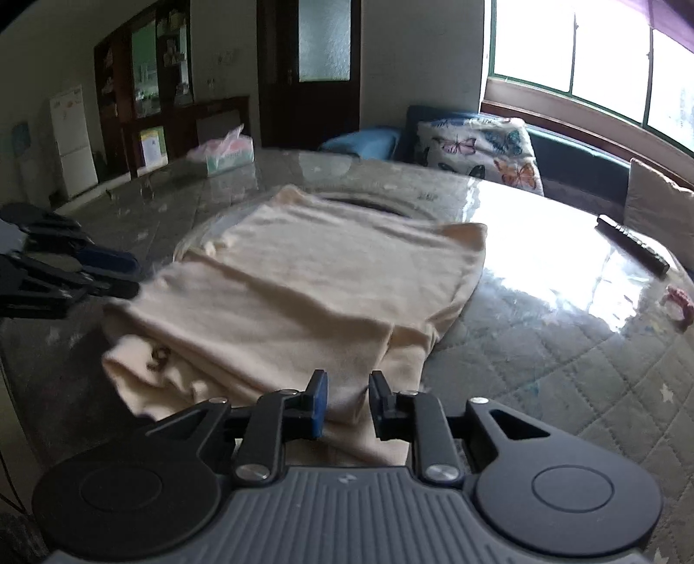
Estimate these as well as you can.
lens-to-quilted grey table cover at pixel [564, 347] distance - 8 in
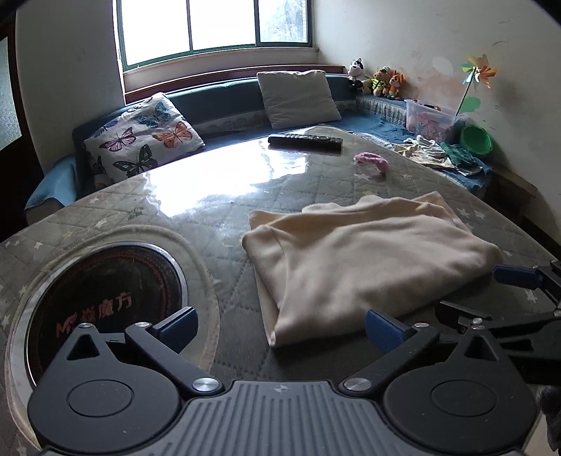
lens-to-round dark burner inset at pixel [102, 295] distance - 9 in
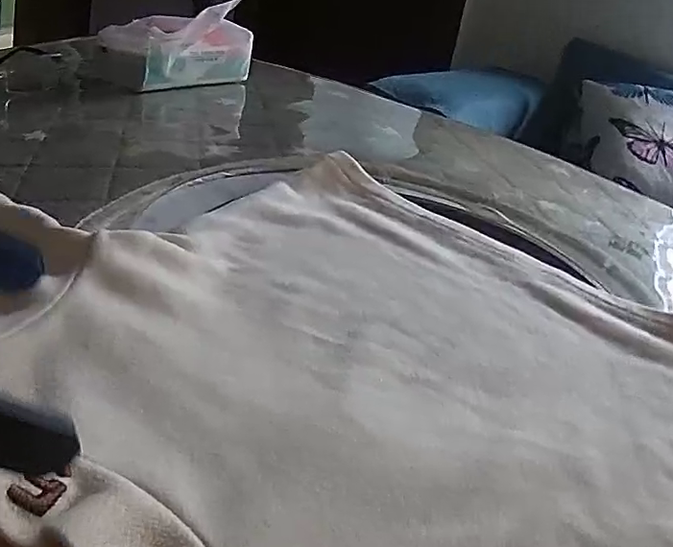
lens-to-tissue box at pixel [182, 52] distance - 23 in
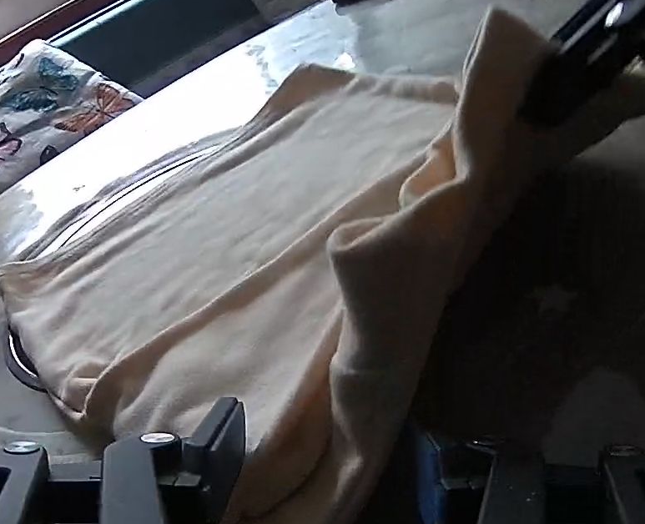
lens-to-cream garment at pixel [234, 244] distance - 12 in
